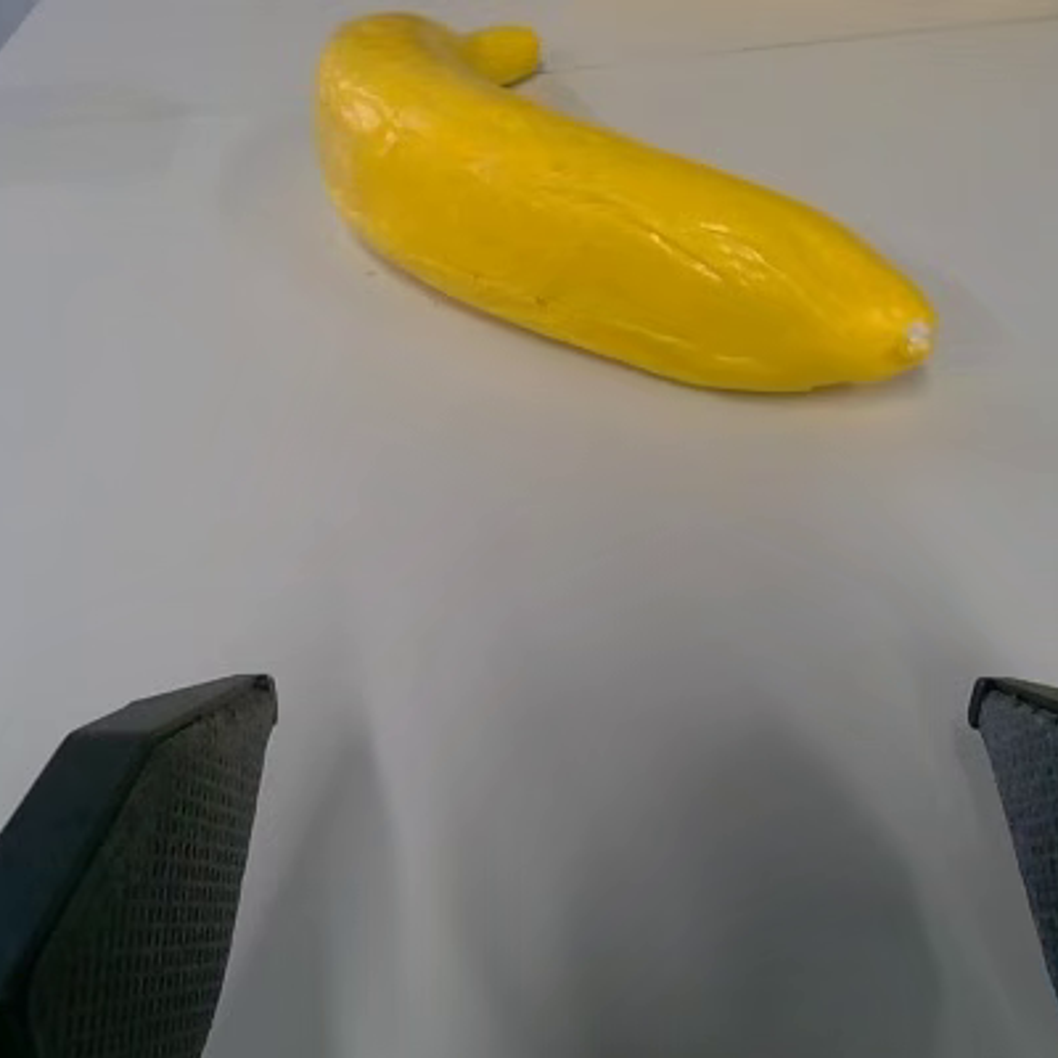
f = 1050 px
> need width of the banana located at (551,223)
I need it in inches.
1.3 inches
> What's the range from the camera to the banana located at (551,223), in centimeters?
16.5 centimeters
